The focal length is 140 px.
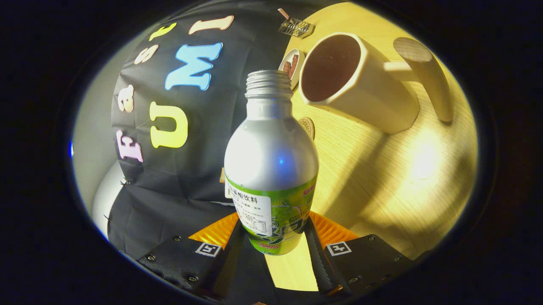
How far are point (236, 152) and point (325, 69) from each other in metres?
0.14

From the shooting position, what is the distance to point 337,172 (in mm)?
215

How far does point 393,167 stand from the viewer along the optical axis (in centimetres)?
12.3

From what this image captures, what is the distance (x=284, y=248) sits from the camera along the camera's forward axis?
0.12m

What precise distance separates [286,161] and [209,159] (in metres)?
0.79

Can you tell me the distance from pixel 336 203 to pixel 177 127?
82.8 centimetres

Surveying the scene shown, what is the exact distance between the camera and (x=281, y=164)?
0.07 meters

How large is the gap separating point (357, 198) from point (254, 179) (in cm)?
16.9

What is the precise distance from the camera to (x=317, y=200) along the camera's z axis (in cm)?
25.1

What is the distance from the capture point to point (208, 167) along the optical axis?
78.3 cm

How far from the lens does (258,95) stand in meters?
0.07

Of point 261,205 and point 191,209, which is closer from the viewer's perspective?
point 261,205

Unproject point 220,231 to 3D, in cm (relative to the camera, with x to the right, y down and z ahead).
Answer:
(-4.7, 7.2, 9.5)

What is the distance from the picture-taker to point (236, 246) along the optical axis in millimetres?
89

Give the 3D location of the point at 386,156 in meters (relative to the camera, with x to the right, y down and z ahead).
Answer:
(0.138, -0.002, 0.134)

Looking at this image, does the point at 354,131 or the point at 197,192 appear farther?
the point at 197,192

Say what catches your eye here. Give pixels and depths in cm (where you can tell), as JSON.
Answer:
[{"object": "wooden table", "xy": [382, 181], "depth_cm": 13.6}, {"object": "cream cup", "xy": [360, 84], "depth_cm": 6.4}, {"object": "wire rack", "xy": [295, 27]}, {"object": "round brown coaster", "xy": [306, 127]}, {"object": "silver metal bottle", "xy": [271, 156], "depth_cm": 7.1}]
